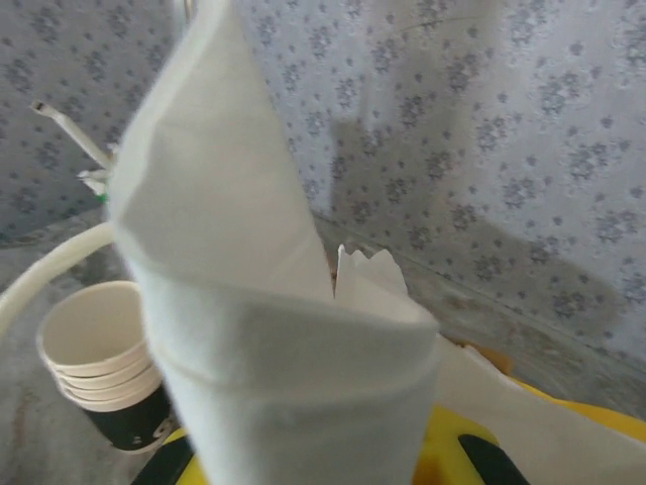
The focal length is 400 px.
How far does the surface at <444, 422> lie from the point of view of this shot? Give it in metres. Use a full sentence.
The distance between the lens and the surface at <444, 422> is 0.068 metres.
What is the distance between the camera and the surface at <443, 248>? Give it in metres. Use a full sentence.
Seen from the camera, the surface at <443, 248> lies at a depth of 0.632 metres.
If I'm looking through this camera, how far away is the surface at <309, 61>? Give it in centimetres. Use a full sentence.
The surface at <309, 61> is at a depth of 63.7 centimetres.
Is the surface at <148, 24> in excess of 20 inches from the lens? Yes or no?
Yes.
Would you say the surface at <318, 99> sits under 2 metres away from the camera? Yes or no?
Yes.
